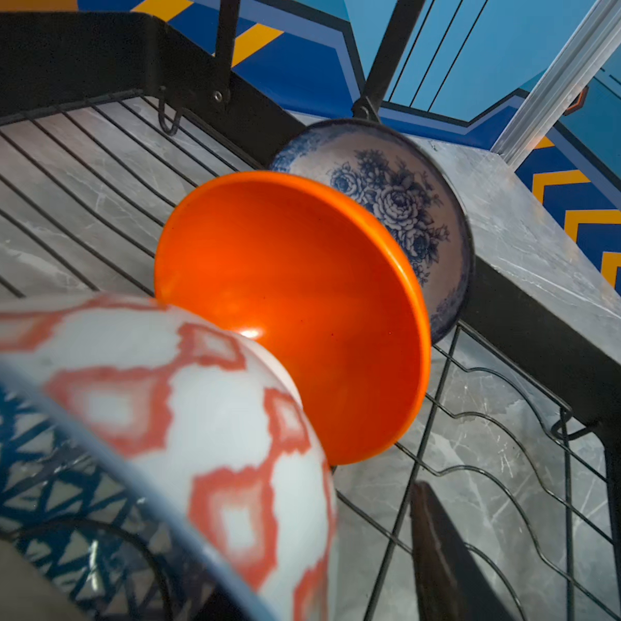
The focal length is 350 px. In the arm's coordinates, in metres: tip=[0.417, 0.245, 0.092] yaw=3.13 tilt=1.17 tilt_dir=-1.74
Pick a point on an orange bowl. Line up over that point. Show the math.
Orange bowl: at (276, 257)
Spot straight below the gripper: (283, 537)
Error right in the picture ≈ -0.029 m
Error up in the picture ≈ 0.078 m
Picture right, in the arm's axes = (cos(yaw), sin(yaw)) = (cos(3.13), sin(3.13)) = (-1.000, 0.012)
Picture up, in the arm's axes = (-sin(yaw), cos(yaw)) = (-0.012, -1.000)
Move = error right × picture right + error up × picture up = -0.029 × (-1.000, 0.012) + 0.078 × (-0.012, -1.000) = (0.028, -0.078) m
Target = tip + move = (0.417, 0.245) + (0.028, -0.078) = (0.445, 0.167) m
Distance to move = √(0.028² + (-0.078)²) = 0.083 m
Lined up before the move (within 0.02 m)? 0.083 ≥ 0.02, so no
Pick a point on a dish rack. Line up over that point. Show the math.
Dish rack: at (38, 156)
Spot straight below the gripper: (283, 537)
Error right in the picture ≈ -0.169 m
Error up in the picture ≈ 0.174 m
Picture right, in the arm's axes = (cos(yaw), sin(yaw)) = (cos(3.13), sin(3.13)) = (-1.000, 0.012)
Picture up, in the arm's axes = (-sin(yaw), cos(yaw)) = (-0.012, -1.000)
Move = error right × picture right + error up × picture up = -0.169 × (-1.000, 0.012) + 0.174 × (-0.012, -1.000) = (0.167, -0.176) m
Target = tip + move = (0.417, 0.245) + (0.167, -0.176) = (0.584, 0.069) m
Distance to move = √(0.167² + (-0.176)²) = 0.243 m
Lined up before the move (within 0.02 m)? 0.243 ≥ 0.02, so no
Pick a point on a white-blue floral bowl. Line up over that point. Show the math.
White-blue floral bowl: at (349, 153)
Spot straight below the gripper: (283, 537)
Error right in the picture ≈ -0.002 m
Error up in the picture ≈ 0.153 m
Picture right, in the arm's axes = (cos(yaw), sin(yaw)) = (cos(3.13), sin(3.13)) = (-1.000, 0.012)
Picture up, in the arm's axes = (-sin(yaw), cos(yaw)) = (-0.012, -1.000)
Move = error right × picture right + error up × picture up = -0.002 × (-1.000, 0.012) + 0.153 × (-0.012, -1.000) = (0.000, -0.153) m
Target = tip + move = (0.417, 0.245) + (0.000, -0.153) = (0.417, 0.092) m
Distance to move = √(0.000² + (-0.153)²) = 0.153 m
Lined up before the move (within 0.02 m)? 0.153 ≥ 0.02, so no
